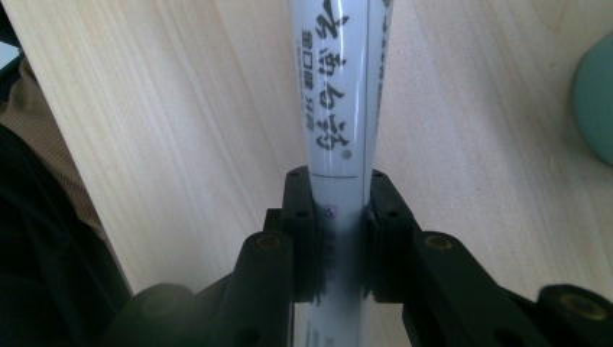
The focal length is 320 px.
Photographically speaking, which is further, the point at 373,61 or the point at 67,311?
the point at 67,311

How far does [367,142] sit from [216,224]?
115 millimetres

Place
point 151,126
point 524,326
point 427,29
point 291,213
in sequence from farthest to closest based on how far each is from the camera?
point 151,126 > point 427,29 > point 291,213 > point 524,326

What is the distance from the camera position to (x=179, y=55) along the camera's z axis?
0.152 m

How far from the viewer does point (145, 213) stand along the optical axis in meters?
0.168

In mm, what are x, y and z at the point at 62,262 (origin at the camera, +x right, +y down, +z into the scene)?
(-172, 63, 221)

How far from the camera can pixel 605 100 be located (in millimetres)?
110

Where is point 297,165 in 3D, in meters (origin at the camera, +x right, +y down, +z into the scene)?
(-0.004, -0.004, 0.152)

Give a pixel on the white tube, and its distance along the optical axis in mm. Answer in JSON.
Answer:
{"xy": [340, 109], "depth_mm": 67}

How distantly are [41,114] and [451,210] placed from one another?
0.956ft

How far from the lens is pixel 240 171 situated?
0.513 ft

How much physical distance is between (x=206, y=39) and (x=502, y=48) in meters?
0.132

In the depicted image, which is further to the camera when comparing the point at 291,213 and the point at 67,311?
the point at 67,311

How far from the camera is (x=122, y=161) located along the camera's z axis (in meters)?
0.166

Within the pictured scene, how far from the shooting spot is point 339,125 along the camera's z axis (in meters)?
0.069

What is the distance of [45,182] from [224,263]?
172 mm

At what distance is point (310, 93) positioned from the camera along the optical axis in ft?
0.224

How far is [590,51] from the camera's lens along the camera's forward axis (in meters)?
0.123
